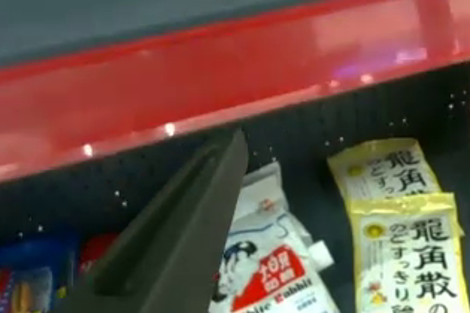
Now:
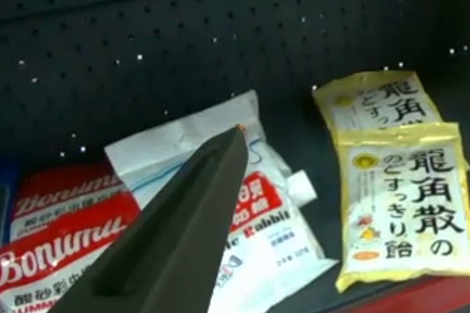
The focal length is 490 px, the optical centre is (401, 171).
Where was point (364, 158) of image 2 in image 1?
[374, 227]
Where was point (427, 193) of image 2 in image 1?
[426, 260]
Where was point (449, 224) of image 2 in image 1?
[445, 289]
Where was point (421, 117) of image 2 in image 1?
[422, 186]
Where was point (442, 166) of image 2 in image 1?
[439, 235]
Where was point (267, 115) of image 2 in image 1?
[289, 182]
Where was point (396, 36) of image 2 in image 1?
[400, 112]
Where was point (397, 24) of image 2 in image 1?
[401, 102]
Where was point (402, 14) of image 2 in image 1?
[405, 94]
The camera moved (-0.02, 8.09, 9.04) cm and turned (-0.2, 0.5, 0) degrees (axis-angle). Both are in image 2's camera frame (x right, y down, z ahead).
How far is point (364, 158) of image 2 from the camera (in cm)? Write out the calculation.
In image 1: (374, 227)
Lens distortion: small
Without the rotation = (374, 227) rotated by (0.2, -0.5, 0) degrees = (370, 225)
Parallax in y = 225 - 158 = 67 px
Pixels from centre = 225 - 171 = 54 px
Depth = (focal length * move down - pixels from centre * move ahead) / parallax = (490 * 8.09 - 54 * 9.04) / 67 = (3964.1 - 488.16) / 67 = 3475.94 / 67 = 51.9 cm
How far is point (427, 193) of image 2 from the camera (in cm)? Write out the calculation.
In image 1: (426, 260)
Lens distortion: small
Without the rotation = (426, 260) rotated by (0.2, -0.5, 0) degrees = (422, 258)
Parallax in y = 258 - 193 = 65 px
Pixels from centre = 258 - 171 = 87 px
Depth = (focal length * move down - pixels from centre * move ahead) / parallax = (490 * 8.09 - 87 * 9.04) / 65 = (3964.1 - 786.48) / 65 = 3177.62 / 65 = 48.9 cm
